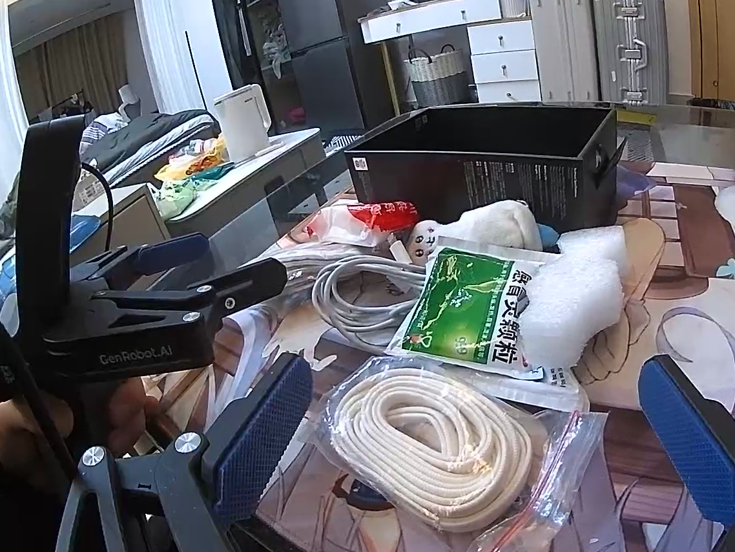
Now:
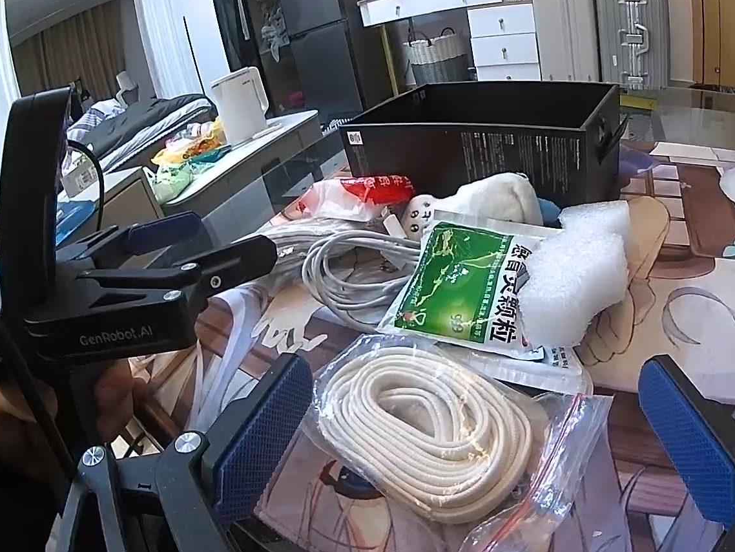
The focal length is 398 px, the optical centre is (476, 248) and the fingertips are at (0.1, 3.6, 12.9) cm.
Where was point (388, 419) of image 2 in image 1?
[397, 436]
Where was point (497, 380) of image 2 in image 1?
[499, 398]
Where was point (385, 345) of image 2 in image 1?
[394, 366]
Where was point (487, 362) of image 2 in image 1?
[490, 382]
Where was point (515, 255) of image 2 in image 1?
[515, 280]
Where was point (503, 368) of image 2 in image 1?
[505, 387]
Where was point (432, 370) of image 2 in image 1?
[438, 389]
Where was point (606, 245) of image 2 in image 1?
[602, 271]
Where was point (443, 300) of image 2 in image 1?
[448, 324]
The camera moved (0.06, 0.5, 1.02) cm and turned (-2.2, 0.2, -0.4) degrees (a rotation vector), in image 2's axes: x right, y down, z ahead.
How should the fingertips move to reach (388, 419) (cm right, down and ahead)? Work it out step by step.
In image 1: (397, 436)
Lens distortion: too large to triangulate
Depth ~ 13.2 cm
Right of the camera ~ -3.2 cm
Down from the camera ~ 6.2 cm
From the fingertips = (right, down, depth) - fingertips = (-3.2, 6.2, 13.2) - (0.1, 3.6, 12.9) = (-3.3, 2.6, 0.3) cm
Between the fingers? no
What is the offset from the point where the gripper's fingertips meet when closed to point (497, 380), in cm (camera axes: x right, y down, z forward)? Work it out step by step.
In image 1: (499, 398)
Lens distortion: small
Without the rotation = (499, 398) rotated by (2.2, -0.2, 0.4) degrees = (496, 381)
Disparity in x = 496 - 497 = -1 px, too small to triangulate
Depth ~ 14.5 cm
Right of the camera ~ 0.8 cm
Down from the camera ~ 5.0 cm
From the fingertips = (right, down, depth) - fingertips = (0.8, 5.0, 14.5) - (0.1, 3.6, 12.9) = (0.7, 1.4, 1.6) cm
Between the fingers? maybe
